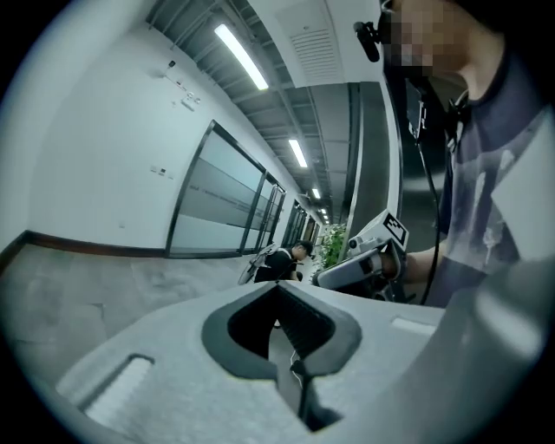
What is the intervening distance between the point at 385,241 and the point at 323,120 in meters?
2.433

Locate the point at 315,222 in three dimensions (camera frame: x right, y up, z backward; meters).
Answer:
(1.480, -0.173, -5.045)

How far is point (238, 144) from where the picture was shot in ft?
8.447

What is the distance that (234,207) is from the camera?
3017 millimetres

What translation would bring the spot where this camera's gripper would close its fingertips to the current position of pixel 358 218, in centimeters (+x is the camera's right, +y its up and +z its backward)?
(48.6, 4.8, -61.4)

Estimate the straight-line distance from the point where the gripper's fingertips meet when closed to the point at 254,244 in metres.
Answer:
4.058

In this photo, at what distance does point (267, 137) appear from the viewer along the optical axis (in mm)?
3197

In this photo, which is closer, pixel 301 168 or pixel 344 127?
pixel 344 127

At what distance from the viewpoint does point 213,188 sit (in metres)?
2.415

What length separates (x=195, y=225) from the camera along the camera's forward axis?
2.225 m

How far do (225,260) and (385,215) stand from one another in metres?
3.115

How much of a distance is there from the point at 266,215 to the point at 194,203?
2386mm

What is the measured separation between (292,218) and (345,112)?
3.842 meters

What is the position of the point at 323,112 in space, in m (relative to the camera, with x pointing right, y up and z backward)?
(0.718, 1.685, -1.679)

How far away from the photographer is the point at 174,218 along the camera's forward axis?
1.814 metres

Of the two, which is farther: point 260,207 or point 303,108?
point 260,207

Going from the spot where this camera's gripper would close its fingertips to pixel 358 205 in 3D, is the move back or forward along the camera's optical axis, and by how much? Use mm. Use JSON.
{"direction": "forward", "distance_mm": 631}

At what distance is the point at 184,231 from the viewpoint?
2037 millimetres

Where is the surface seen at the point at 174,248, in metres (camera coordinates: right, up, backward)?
(-1.802, -0.533, -1.906)

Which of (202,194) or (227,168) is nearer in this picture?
(202,194)

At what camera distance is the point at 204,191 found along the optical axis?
2.243 m

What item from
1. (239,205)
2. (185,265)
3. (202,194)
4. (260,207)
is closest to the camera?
(185,265)

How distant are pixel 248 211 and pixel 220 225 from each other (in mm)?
940

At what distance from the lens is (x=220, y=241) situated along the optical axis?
2842 mm

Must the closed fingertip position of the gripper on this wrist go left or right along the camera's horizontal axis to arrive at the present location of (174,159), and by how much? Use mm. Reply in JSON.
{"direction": "left", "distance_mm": 1609}

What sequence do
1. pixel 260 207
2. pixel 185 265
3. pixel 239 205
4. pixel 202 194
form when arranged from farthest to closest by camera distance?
pixel 260 207 > pixel 239 205 > pixel 202 194 > pixel 185 265

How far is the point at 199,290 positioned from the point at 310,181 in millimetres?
4744
